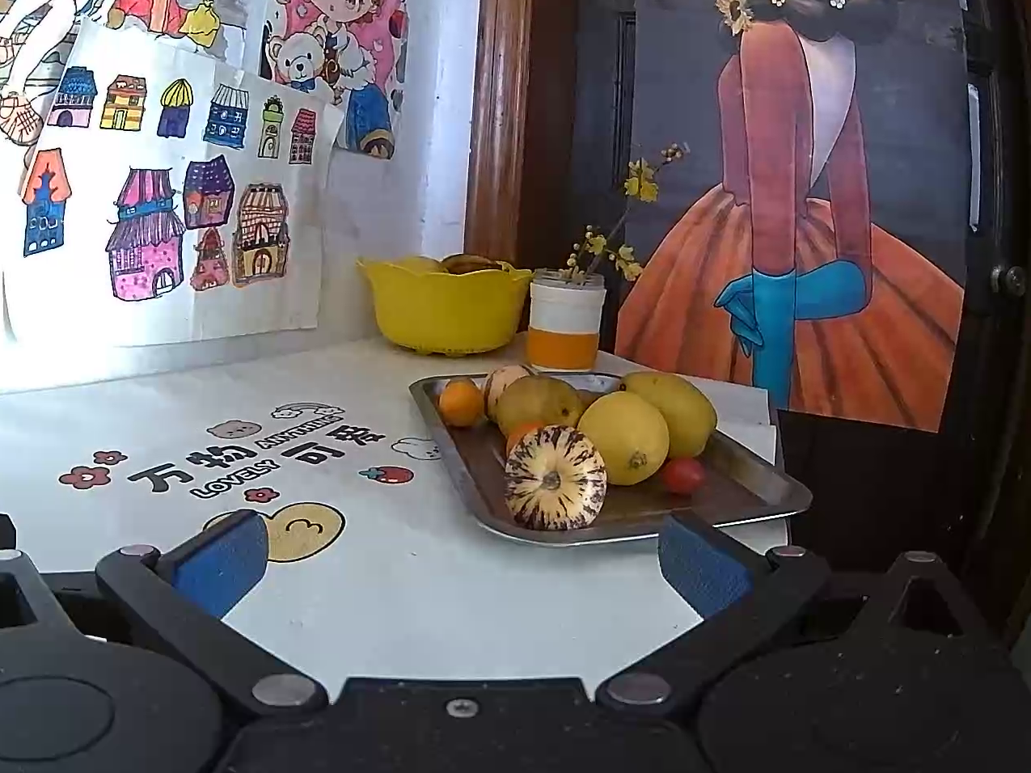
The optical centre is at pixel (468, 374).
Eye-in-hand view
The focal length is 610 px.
Determine the vector, in cm, from the camera's origin to the striped melon, with components along x forward, y left, z up. -> (26.4, -4.1, -4.8)
